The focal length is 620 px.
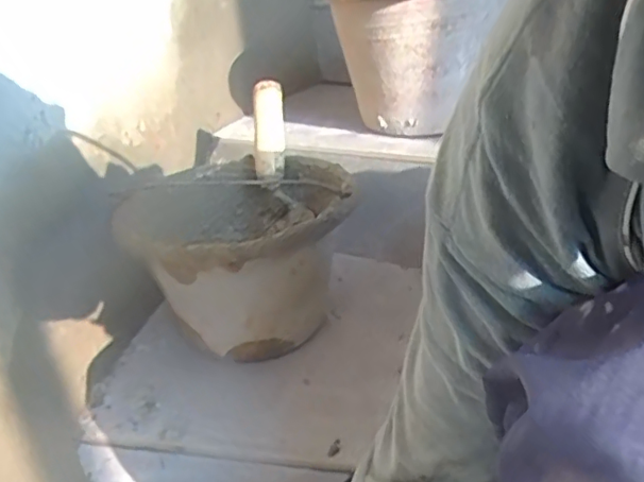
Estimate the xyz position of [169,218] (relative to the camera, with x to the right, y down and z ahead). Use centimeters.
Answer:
(-18.4, -2.8, 74.8)

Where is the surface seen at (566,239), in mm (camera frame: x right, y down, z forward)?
(90, -1, 228)

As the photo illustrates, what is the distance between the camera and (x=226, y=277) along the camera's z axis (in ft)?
1.91

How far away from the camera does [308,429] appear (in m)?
0.57

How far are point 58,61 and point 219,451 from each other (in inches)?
14.73

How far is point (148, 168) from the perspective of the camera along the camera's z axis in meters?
0.79

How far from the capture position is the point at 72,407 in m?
0.62

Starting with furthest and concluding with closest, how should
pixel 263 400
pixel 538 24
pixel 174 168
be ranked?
pixel 174 168 → pixel 263 400 → pixel 538 24

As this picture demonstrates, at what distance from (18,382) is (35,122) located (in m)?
0.24

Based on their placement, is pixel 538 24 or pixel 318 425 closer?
pixel 538 24

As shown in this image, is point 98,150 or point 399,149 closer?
point 98,150

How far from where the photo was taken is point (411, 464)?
32.9 cm

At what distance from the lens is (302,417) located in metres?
0.58

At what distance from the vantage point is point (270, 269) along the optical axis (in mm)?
594

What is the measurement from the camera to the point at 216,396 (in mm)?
623

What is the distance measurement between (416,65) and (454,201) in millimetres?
531

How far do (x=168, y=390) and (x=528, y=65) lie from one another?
0.53m

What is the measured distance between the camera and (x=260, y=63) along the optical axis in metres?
1.15

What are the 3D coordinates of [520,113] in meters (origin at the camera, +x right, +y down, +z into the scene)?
(0.073, -0.047, 0.230)

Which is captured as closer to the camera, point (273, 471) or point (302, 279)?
point (273, 471)

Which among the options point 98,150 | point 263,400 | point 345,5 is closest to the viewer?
point 263,400

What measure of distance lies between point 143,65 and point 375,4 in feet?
0.94

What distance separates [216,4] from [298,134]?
266 millimetres
